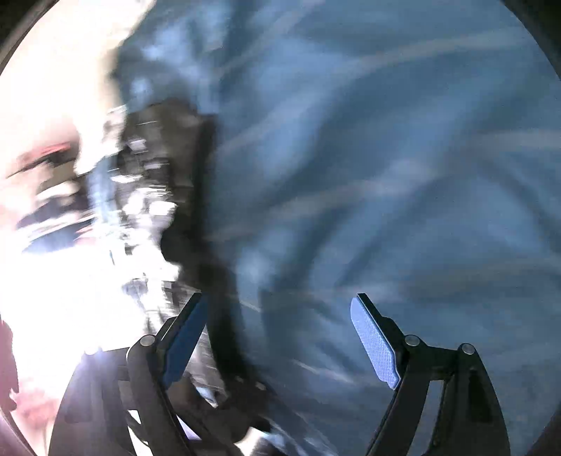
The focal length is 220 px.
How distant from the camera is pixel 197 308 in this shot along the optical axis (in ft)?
0.318

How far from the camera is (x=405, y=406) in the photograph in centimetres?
3.7

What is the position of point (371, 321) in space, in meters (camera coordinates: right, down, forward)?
(0.039, 0.036, 0.085)

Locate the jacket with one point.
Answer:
(304,193)

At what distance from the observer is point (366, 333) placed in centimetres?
8.8

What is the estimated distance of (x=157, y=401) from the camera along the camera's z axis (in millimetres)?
40

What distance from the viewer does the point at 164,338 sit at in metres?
0.069

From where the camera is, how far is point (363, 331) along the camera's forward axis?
93 millimetres

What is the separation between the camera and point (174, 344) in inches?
2.69

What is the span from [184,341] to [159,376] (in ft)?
0.084

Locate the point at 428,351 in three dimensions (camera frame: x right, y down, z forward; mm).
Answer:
(54, 41, 57)

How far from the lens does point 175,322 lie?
0.265ft
